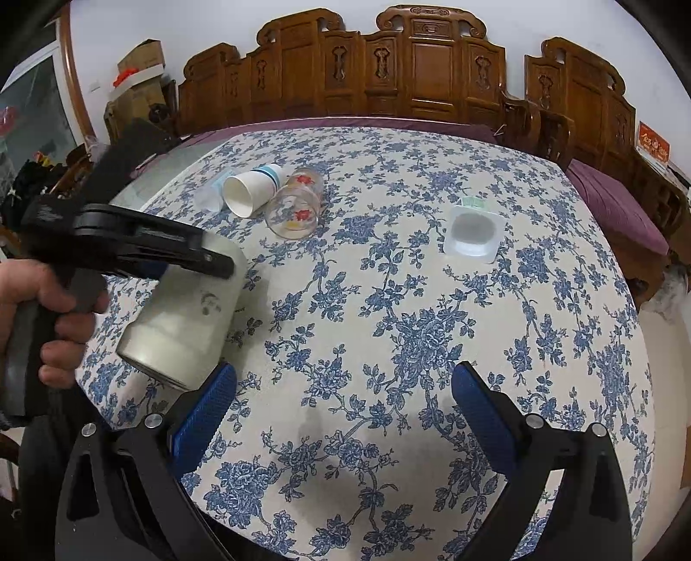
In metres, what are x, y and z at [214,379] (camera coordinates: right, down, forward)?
(-0.052, 0.036, 0.095)

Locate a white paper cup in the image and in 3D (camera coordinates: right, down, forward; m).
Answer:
[251,188], at (-0.130, -0.144, 0.337)

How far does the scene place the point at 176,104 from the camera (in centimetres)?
138.3

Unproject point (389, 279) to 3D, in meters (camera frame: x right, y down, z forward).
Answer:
(0.047, -0.012, 0.272)

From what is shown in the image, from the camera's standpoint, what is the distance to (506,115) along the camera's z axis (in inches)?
28.52

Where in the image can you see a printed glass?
(298, 203)

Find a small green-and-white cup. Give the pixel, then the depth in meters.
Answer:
[473,231], 0.260 meters

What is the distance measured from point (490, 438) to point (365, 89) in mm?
1431

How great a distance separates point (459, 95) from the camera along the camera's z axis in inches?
35.32

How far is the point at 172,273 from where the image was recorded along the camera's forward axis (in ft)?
0.60

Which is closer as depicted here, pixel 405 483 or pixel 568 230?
pixel 405 483

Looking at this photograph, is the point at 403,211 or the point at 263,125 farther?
the point at 263,125

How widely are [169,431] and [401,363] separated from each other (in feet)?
0.60

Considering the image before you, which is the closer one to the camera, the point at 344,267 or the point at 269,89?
the point at 344,267

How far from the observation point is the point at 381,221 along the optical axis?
337mm

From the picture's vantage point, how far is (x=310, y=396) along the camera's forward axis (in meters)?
0.20

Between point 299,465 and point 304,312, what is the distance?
0.466ft

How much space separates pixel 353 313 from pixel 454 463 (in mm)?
161

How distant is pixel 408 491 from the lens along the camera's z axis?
146mm

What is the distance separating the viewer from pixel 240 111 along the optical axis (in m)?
1.31

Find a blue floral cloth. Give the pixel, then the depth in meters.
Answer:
(410, 302), 0.251 meters
